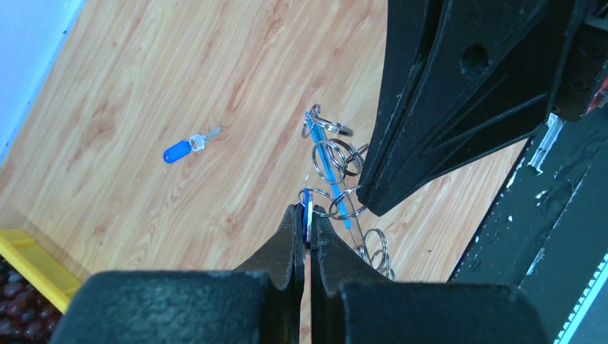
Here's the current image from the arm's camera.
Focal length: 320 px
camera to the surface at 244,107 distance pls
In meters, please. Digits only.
0.453

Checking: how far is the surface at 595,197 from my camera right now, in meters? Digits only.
0.335

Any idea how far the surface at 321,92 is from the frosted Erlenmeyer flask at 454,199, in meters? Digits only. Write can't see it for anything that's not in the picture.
can't see it

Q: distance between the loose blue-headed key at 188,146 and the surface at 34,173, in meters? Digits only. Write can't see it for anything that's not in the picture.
0.298

